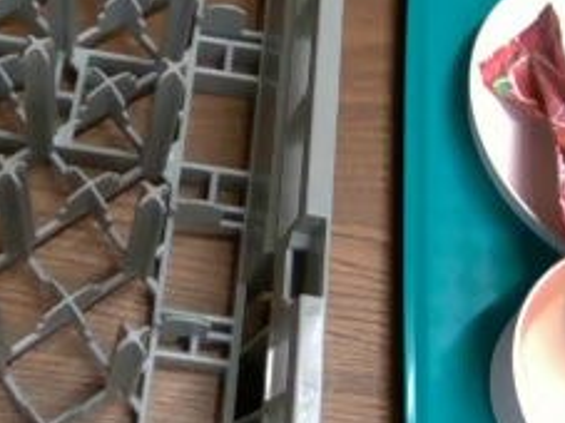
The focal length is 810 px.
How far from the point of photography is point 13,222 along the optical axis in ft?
1.012

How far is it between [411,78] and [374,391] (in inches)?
6.29

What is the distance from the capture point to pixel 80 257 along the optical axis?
35.6cm

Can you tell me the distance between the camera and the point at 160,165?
0.363 m

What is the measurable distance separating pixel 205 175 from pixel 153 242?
0.226 ft

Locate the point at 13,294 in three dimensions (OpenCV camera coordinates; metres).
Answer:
(-0.119, 0.037, 0.342)

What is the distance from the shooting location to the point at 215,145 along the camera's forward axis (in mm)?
396

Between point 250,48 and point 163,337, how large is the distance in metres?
0.152

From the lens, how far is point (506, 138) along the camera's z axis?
42.7cm

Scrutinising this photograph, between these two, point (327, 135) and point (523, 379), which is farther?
point (523, 379)

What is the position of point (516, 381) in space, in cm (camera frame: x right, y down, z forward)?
(8.9, 6.7, 33.6)

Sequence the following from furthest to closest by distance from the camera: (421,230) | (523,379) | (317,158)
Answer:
(421,230), (523,379), (317,158)

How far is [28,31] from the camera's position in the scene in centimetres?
39.1

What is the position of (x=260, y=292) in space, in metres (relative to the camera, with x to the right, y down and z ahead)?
(-0.011, 0.035, 0.352)

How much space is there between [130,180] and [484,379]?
0.184 m

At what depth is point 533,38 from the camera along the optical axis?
1.443 feet

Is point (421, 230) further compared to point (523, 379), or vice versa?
point (421, 230)

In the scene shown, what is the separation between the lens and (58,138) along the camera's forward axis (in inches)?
14.38

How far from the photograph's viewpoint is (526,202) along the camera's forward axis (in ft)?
1.345

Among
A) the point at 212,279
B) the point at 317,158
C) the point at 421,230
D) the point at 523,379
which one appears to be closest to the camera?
the point at 317,158

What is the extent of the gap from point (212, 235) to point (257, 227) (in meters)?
0.031

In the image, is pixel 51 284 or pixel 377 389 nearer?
pixel 51 284

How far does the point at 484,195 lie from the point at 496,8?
98 mm
